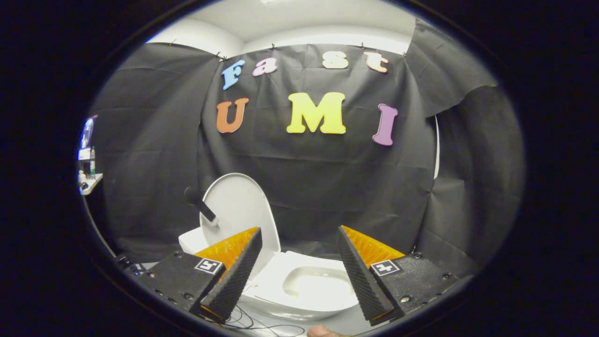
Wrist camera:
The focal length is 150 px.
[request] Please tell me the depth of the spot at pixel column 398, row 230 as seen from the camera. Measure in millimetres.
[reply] 839 mm
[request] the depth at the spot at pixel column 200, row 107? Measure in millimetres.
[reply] 1066 mm
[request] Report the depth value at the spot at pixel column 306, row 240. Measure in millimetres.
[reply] 1145 mm
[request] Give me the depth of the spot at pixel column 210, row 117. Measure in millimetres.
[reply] 1115 mm
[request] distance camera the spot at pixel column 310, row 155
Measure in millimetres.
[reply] 1009 mm
